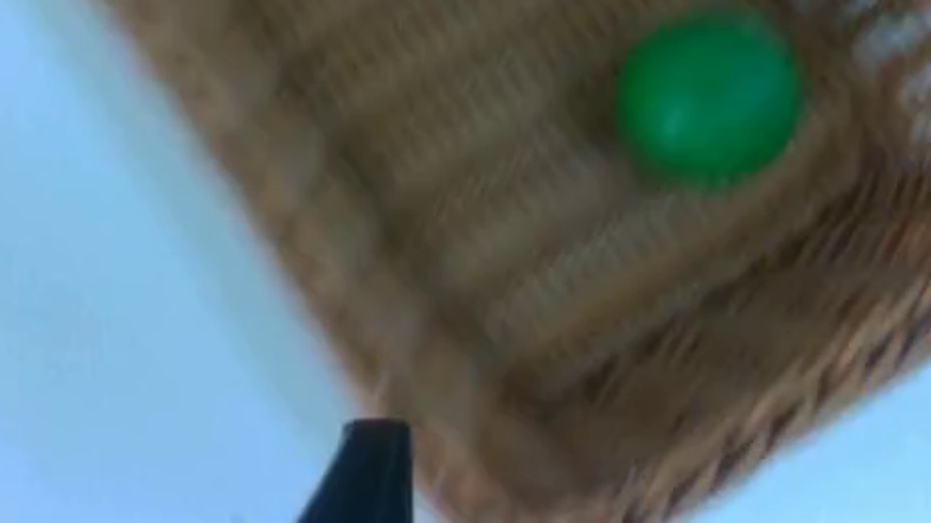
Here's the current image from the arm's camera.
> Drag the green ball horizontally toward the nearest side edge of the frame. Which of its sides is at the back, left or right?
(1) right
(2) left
(2) left
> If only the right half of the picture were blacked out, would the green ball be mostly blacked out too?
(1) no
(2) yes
(2) yes
